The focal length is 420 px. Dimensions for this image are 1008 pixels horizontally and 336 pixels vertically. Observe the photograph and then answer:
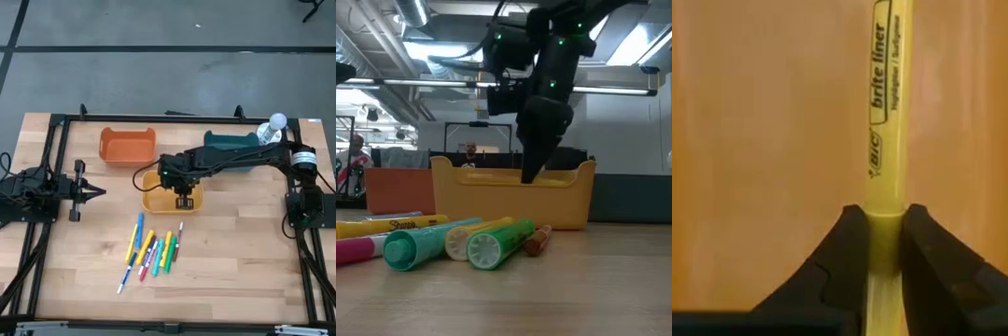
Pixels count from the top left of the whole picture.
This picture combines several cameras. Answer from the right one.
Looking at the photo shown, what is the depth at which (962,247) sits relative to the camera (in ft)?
0.26

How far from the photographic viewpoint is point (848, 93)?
15.4cm

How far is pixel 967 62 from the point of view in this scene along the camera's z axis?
156mm

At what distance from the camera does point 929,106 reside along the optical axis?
0.16 m

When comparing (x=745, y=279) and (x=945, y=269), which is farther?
(x=745, y=279)

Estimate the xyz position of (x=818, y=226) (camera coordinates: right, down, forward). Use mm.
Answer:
(-8, 22, 158)

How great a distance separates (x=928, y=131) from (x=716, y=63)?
0.08 m

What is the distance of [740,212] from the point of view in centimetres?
15.9

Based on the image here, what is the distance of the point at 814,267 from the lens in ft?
0.23

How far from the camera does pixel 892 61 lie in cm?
9.3

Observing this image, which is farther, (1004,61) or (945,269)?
(1004,61)

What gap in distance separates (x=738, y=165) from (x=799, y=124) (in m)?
0.03

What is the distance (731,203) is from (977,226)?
0.311 ft

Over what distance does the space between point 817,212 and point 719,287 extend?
0.05 metres

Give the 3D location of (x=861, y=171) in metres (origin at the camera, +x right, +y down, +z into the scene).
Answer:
(0.008, 0.001, 0.155)

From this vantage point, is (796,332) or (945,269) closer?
(796,332)

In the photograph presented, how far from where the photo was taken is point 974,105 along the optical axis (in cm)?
15.8
